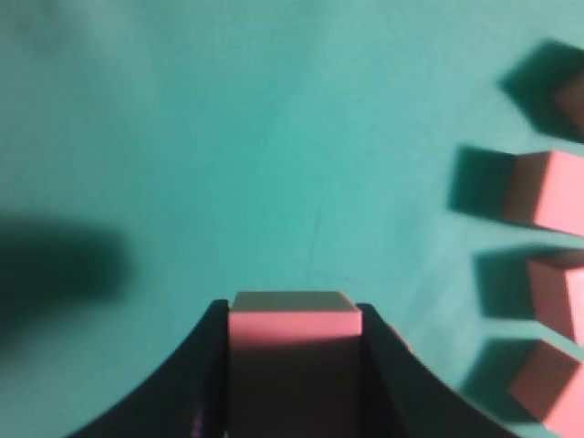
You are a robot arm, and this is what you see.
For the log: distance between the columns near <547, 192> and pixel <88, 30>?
206 mm
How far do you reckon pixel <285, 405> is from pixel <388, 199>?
122 mm
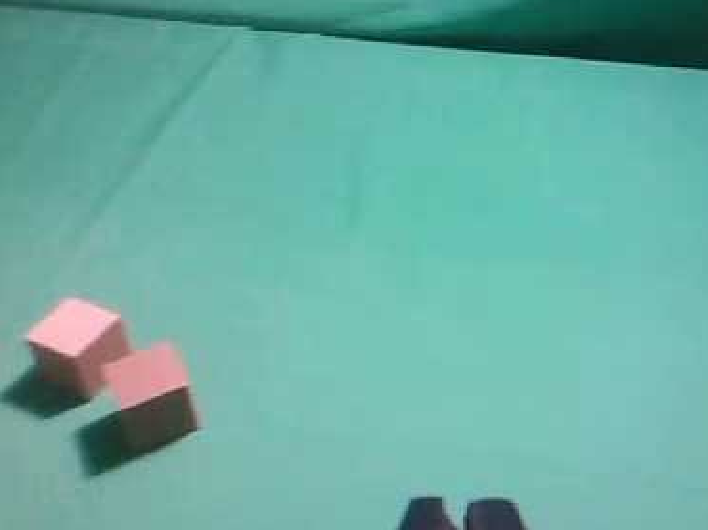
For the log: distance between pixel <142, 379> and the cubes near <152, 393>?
9 mm
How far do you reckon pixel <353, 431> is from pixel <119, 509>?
100 mm
